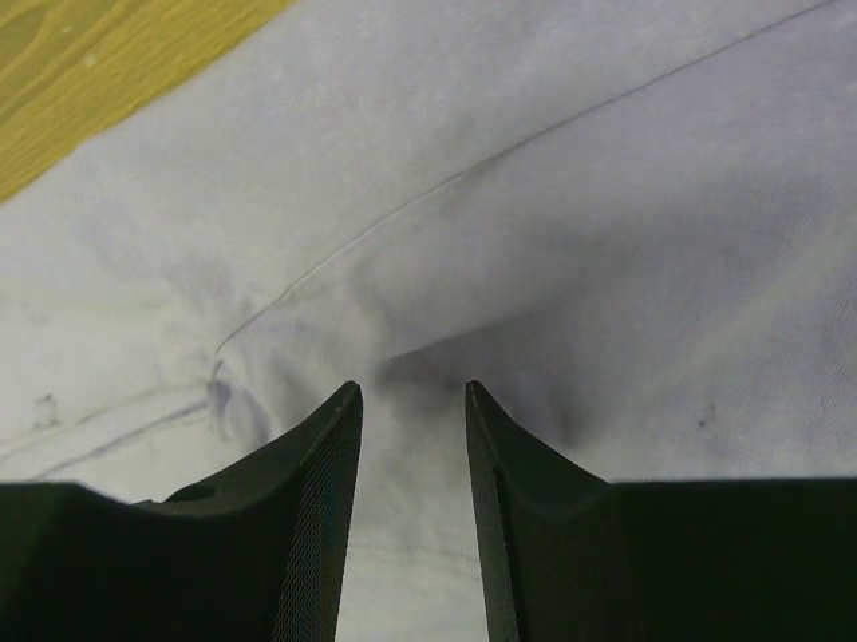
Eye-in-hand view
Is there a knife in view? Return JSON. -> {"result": false}
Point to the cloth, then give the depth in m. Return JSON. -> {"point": [536, 241], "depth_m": 0.132}
